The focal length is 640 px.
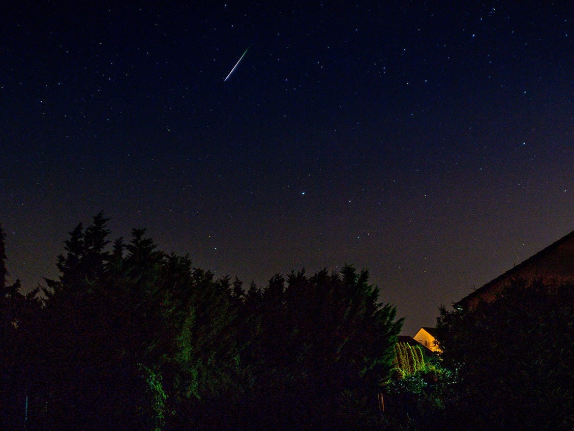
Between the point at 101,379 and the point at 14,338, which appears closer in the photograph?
the point at 101,379

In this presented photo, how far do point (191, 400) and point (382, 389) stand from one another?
759 inches

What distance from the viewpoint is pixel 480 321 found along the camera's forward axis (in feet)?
40.4

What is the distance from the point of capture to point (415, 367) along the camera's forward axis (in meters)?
24.8

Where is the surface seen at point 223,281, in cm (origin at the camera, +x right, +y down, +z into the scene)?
(-370, 382, 3729)

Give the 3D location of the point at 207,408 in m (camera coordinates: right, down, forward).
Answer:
(-1.27, 3.08, 10.33)

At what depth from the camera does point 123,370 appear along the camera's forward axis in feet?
40.4

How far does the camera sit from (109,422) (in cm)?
1131

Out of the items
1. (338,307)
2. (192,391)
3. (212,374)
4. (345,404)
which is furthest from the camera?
(338,307)

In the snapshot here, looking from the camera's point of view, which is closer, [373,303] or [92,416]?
[92,416]

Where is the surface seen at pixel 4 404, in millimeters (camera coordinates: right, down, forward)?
(-6599, 4420, 14859)

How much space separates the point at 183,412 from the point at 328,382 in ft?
64.3

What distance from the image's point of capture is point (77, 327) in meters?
12.9

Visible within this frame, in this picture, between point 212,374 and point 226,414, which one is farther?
point 212,374

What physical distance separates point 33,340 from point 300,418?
20.3ft

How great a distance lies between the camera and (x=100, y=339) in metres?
12.7

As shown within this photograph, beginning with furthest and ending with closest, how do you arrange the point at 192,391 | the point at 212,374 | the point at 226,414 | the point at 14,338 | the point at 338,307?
1. the point at 338,307
2. the point at 212,374
3. the point at 192,391
4. the point at 14,338
5. the point at 226,414

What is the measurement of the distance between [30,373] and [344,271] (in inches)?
1070

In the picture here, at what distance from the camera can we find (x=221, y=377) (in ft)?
84.1

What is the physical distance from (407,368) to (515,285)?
14.6 m

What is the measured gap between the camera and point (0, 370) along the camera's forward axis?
15.1 meters

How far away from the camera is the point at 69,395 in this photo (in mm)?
11836

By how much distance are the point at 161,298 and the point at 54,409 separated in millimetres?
8475
